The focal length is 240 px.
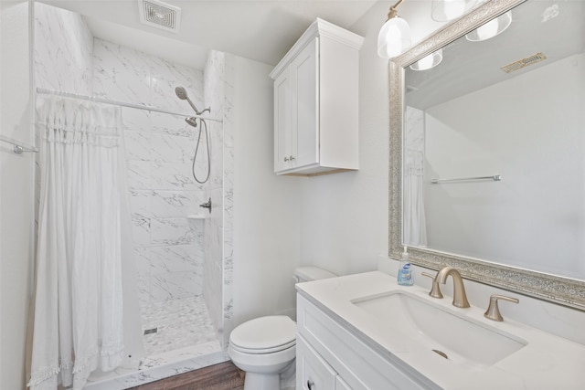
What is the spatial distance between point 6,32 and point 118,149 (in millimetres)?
680

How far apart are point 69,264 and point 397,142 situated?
2.02 meters

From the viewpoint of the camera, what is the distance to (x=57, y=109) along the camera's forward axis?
1440 millimetres

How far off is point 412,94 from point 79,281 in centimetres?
215

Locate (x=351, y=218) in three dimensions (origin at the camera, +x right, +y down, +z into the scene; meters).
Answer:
(0.39, 0.16, 1.59)

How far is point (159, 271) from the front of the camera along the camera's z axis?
2844 millimetres

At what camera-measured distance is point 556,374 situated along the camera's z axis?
1.83ft

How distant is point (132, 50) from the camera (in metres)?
2.73

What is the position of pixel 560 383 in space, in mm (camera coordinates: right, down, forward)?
(579, 406, 523)

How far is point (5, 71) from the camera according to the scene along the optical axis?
3.69 ft

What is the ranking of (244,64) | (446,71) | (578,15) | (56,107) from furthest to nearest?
1. (244,64)
2. (56,107)
3. (446,71)
4. (578,15)

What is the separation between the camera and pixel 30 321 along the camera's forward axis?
1365mm

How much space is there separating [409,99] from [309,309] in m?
1.12

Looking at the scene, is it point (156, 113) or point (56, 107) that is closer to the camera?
point (56, 107)

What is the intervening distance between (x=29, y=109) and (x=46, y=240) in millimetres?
736

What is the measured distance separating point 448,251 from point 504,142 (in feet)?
1.56

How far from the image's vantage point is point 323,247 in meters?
1.89

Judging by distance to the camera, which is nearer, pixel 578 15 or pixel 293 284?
pixel 578 15

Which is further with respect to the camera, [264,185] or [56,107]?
[264,185]

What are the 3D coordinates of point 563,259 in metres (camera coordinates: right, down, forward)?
(0.81, 0.19, 0.73)

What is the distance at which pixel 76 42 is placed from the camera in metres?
1.99

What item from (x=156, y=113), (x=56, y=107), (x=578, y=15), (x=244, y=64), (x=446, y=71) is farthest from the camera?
(x=156, y=113)

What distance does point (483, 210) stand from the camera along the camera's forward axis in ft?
3.05
